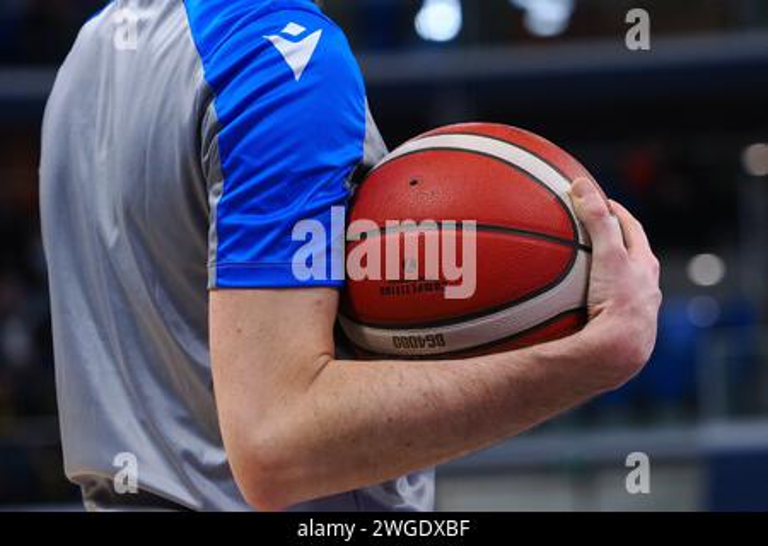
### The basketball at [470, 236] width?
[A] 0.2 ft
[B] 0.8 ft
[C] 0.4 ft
B

